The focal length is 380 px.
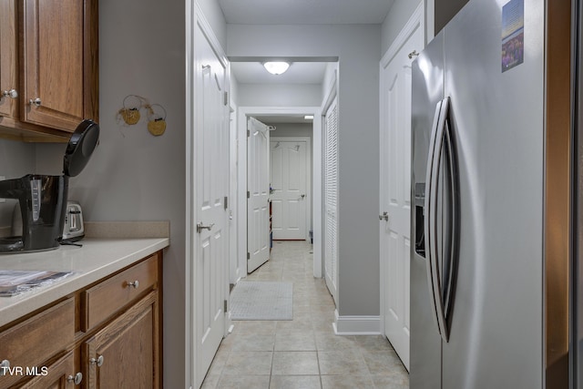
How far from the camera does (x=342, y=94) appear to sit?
293 cm

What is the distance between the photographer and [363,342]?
9.07ft

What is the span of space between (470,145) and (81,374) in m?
1.24

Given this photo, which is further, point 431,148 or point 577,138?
point 431,148

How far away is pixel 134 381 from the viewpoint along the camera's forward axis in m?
1.43

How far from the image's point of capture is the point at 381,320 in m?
2.90

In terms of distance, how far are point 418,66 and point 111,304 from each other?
4.62 feet

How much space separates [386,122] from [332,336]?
1.63 meters

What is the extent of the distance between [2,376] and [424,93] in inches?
57.3

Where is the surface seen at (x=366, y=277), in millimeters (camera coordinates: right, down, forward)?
(574, 634, 2941)

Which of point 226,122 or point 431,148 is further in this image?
point 226,122

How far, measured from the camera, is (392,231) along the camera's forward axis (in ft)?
8.64

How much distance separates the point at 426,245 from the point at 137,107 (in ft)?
4.55

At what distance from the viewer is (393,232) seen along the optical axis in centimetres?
261

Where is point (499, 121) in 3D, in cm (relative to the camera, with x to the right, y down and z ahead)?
(50, -17, 92)

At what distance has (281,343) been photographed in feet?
8.95

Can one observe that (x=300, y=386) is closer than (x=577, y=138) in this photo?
No

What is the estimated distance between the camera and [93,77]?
68.3 inches

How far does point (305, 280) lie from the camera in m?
4.64

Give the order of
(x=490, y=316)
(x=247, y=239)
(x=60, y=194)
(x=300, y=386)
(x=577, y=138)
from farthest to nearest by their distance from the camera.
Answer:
(x=247, y=239), (x=300, y=386), (x=60, y=194), (x=490, y=316), (x=577, y=138)

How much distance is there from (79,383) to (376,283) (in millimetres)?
2248

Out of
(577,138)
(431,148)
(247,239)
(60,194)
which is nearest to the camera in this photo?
(577,138)

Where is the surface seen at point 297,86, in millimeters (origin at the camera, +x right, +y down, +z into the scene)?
(74, -1355, 4809)
